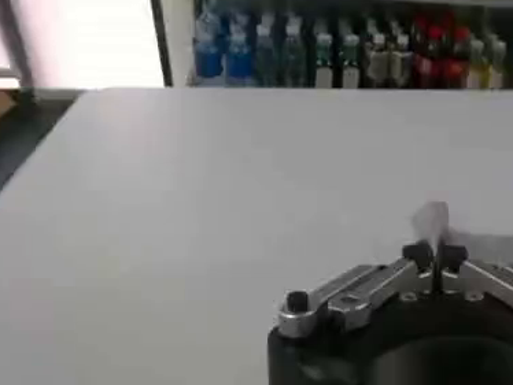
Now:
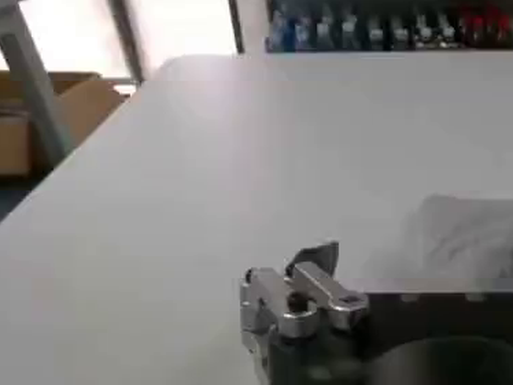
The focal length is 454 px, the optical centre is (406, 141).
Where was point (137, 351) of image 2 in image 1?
out of view
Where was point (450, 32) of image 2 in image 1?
[404, 40]
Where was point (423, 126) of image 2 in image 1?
[459, 212]
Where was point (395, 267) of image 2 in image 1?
out of view
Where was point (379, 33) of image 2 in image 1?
[327, 38]
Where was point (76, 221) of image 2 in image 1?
out of view
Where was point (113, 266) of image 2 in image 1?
out of view
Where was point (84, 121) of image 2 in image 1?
out of view
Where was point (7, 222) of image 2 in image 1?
out of view
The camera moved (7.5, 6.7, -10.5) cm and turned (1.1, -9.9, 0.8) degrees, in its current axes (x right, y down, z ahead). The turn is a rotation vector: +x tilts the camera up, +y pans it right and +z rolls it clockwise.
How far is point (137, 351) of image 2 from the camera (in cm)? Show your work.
In image 1: out of view, so can't triangulate
Depth by eye ≈ 21.2 cm
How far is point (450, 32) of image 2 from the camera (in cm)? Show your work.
In image 1: (404, 40)
Lens distortion: small
With the camera's turn undone = (404, 40) rotated by (-1.1, 9.9, -0.8) degrees = (482, 47)
Parallax in x = 482 - 450 = 32 px
Pixels from centre = 482 - 406 = 76 px
Depth = (focal length · move right - pixels from centre · move ahead) / parallax = (454 · 7.5 - 76 · (-10.5)) / 32 = (3405 - (-798)) / 32 = 4203 / 32 = 131.3 cm
